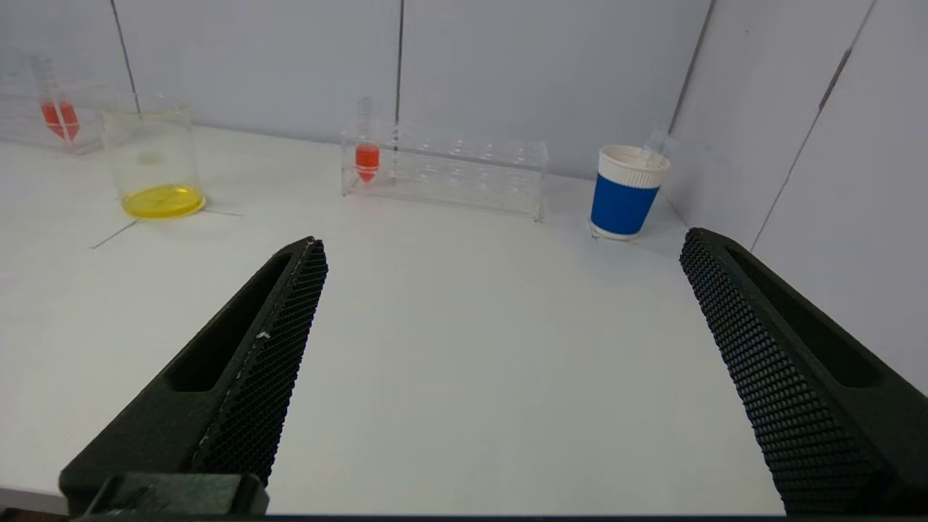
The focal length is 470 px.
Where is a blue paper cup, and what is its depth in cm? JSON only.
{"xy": [629, 178], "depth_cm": 49.6}
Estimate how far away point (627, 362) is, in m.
0.361
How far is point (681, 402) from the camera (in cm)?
33.1
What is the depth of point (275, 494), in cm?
23.9
